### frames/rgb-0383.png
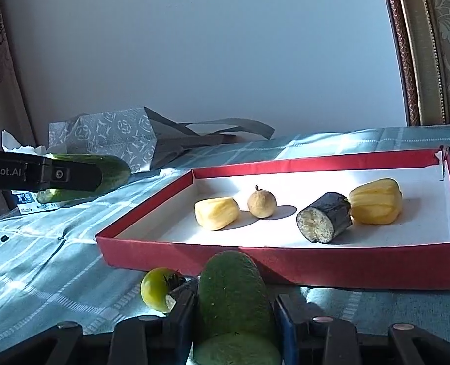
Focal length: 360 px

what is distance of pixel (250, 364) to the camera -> Around 109 mm
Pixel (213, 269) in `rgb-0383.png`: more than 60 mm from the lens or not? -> Yes
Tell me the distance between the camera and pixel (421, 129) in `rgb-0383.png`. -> Around 539 mm
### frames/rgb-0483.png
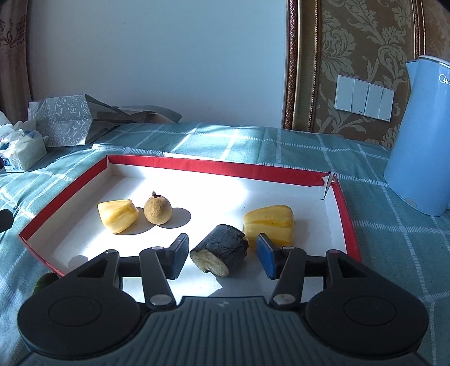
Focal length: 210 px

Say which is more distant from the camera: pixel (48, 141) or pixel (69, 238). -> Pixel (48, 141)
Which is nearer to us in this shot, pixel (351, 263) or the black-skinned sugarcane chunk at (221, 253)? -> Pixel (351, 263)
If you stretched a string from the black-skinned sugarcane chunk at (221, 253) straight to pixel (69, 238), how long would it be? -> Around 175 mm
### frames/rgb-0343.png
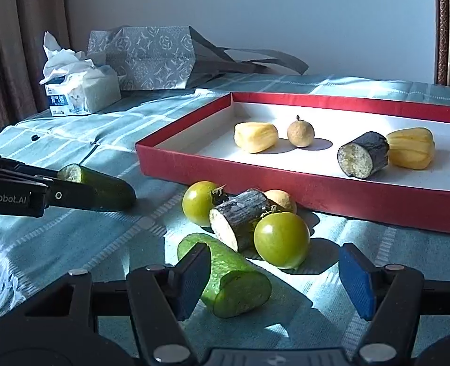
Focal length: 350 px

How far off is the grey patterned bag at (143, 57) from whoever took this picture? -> Around 652 mm
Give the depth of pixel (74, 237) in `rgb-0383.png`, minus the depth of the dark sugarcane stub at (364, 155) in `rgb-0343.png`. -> 186 mm
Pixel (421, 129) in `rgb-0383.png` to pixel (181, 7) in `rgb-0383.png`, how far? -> Around 622 mm
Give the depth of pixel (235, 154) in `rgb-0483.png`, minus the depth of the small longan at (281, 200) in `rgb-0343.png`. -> 107 mm
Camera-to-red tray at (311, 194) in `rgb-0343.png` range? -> Around 248 mm
